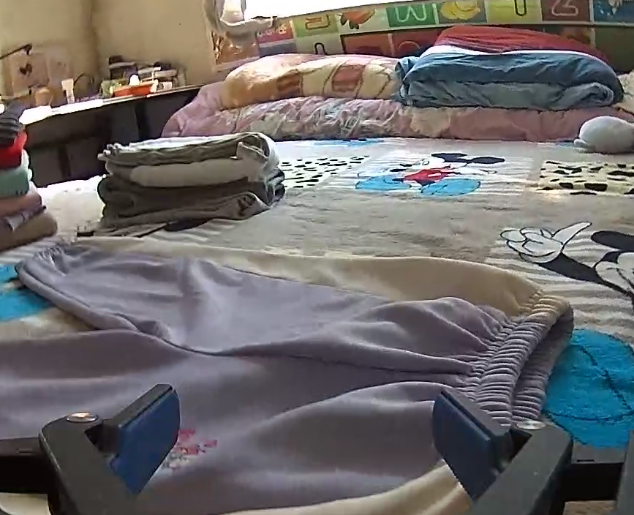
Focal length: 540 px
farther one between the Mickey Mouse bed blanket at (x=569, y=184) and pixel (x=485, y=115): pixel (x=485, y=115)
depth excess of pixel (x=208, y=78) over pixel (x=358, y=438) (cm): 193.3
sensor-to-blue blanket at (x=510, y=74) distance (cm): 122.5
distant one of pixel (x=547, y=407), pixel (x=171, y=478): pixel (x=547, y=407)
